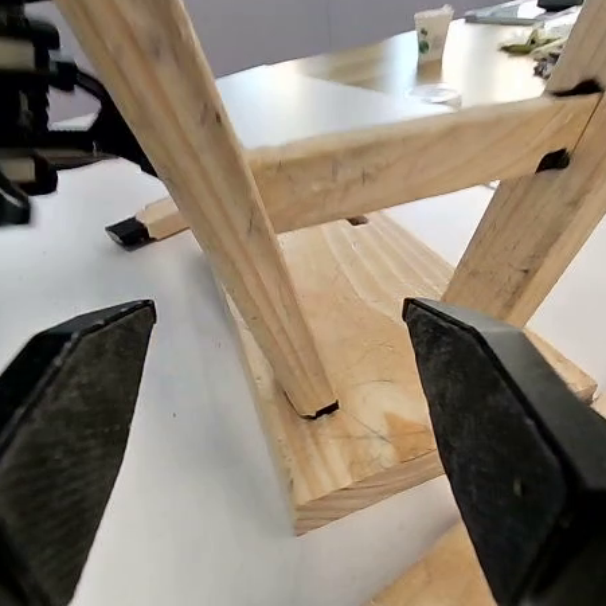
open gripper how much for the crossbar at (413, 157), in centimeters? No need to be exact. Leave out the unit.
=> 2
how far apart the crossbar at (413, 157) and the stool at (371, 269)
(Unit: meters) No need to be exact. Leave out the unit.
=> 0.15
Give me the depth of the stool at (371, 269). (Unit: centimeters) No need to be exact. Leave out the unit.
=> 25
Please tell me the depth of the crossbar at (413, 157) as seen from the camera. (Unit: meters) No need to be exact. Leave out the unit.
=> 0.10
